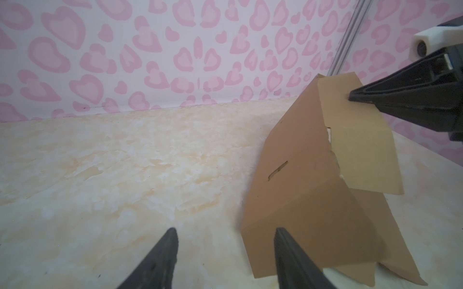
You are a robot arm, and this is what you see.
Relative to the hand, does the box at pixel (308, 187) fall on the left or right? right
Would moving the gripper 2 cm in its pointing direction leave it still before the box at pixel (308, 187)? yes
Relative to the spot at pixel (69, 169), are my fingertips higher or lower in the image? lower
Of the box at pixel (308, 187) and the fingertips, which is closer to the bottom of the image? the fingertips
